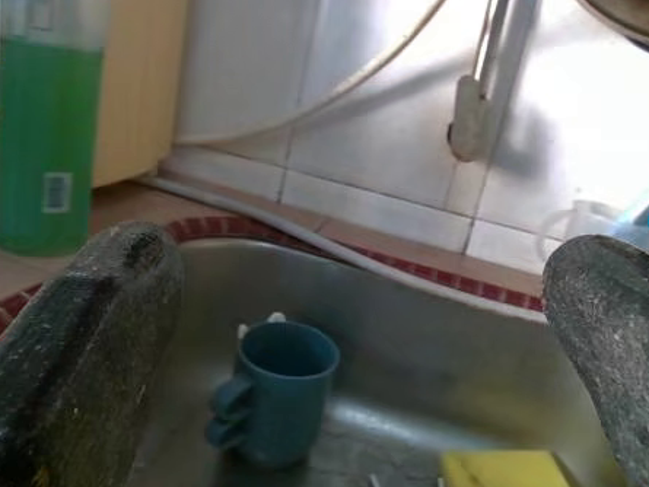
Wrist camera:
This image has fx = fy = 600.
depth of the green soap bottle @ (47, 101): 34.8 centimetres
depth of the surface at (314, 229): 54.9 centimetres
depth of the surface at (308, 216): 58.1 centimetres
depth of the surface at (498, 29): 48.5 centimetres
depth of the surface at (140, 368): 8.4 centimetres
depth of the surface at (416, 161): 56.0 centimetres
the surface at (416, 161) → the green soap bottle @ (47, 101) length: 33.2 centimetres
